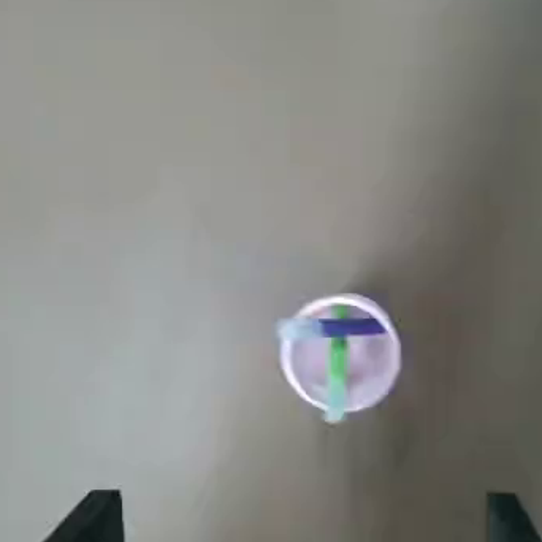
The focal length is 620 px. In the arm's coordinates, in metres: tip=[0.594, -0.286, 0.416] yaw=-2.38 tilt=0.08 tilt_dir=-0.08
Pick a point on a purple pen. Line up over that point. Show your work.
Purple pen: pixel (351, 328)
Where the gripper would land: (361, 331)
Offset right in the image ~ -0.008 m
Offset up in the image ~ 0.003 m
Image right, in the arm's axes = (cos(yaw), sin(yaw)) = (cos(-2.38), sin(-2.38)) = (-0.724, -0.690)
Image up, in the arm's axes = (-sin(yaw), cos(yaw)) = (0.690, -0.724)
Move = offset right * image right + offset up * image up = -0.008 * (-0.724, -0.690) + 0.003 * (0.690, -0.724) = (0.008, 0.003) m
New position = tip + move = (0.594, -0.286) + (0.008, 0.003) = (0.602, -0.283) m
Length of the move = sqrt(0.008**2 + 0.003**2) = 0.009 m
Lined up before moving (within 0.02 m)? 0.009 < 0.02, so yes
